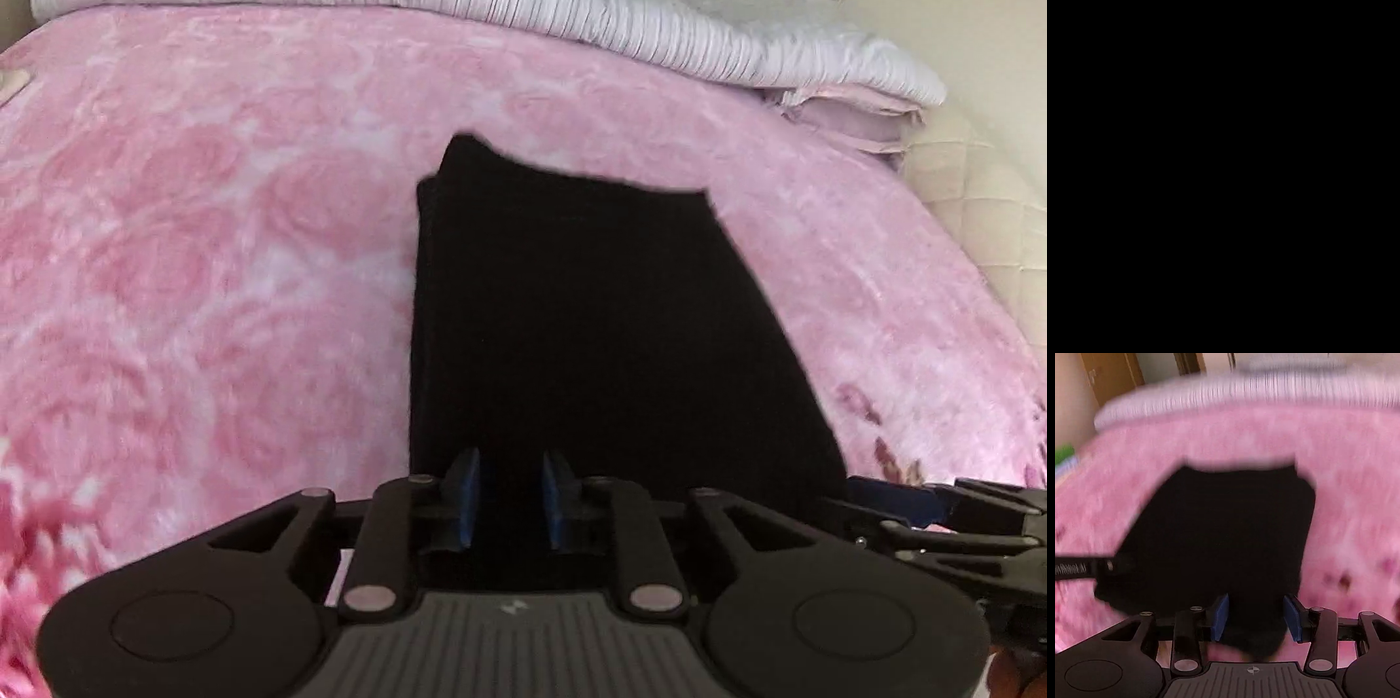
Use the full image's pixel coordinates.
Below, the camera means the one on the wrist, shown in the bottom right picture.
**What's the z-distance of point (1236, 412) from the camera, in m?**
0.746 meters or so.

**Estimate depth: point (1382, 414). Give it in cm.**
It's 57.0 centimeters away.

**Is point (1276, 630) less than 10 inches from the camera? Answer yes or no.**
Yes

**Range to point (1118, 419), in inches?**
Point (1118, 419) sits about 38.3 inches away.

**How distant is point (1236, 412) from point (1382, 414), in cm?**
It's about 50.8 centimeters.

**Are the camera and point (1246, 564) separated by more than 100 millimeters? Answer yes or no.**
Yes

